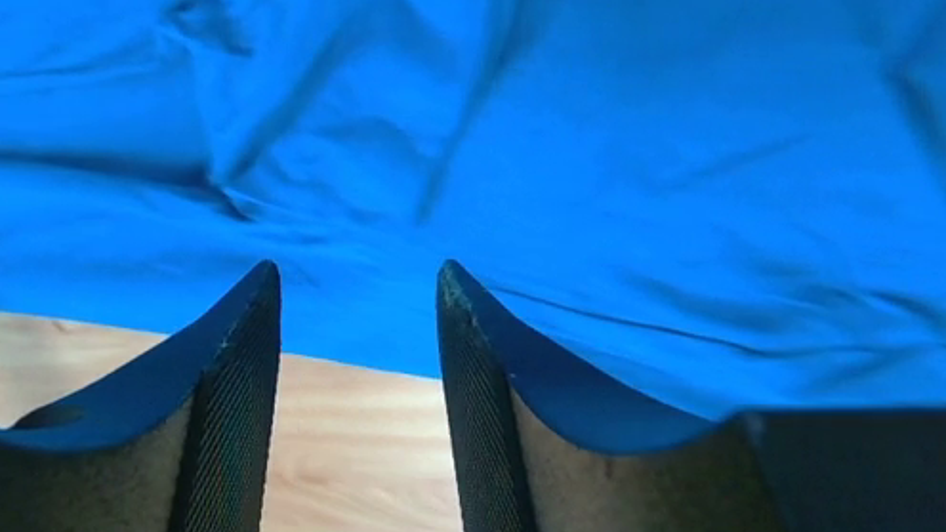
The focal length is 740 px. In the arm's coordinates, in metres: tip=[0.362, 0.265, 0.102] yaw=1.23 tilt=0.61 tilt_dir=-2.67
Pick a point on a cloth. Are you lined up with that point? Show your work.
Cloth: at (596, 18)
Where the gripper would land if lowered straight down: (491, 146)
Error right in the picture ≈ 0.024 m
Error up in the picture ≈ 0.039 m
Picture right, in the arm's axes = (cos(yaw), sin(yaw)) = (cos(1.23), sin(1.23)) = (0.334, 0.942)
Picture up, in the arm's axes = (-sin(yaw), cos(yaw)) = (-0.942, 0.334)
Move = error right * picture right + error up * picture up = 0.024 * (0.334, 0.942) + 0.039 * (-0.942, 0.334) = (-0.029, 0.036) m
Goal = tip + move = (0.362, 0.265) + (-0.029, 0.036) = (0.333, 0.301) m
Distance to move = sqrt((-0.029)^2 + 0.036^2) = 0.046 m
Lined up (within 0.02 m)? 0.046 >= 0.02, so no
